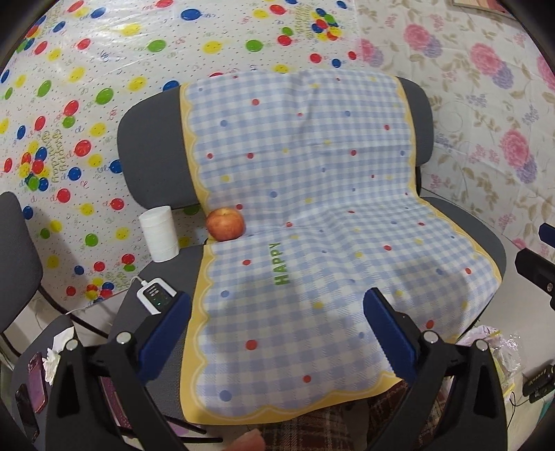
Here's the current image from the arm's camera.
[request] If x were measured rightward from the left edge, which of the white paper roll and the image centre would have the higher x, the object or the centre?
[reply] the centre
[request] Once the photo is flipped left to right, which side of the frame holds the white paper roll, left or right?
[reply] right
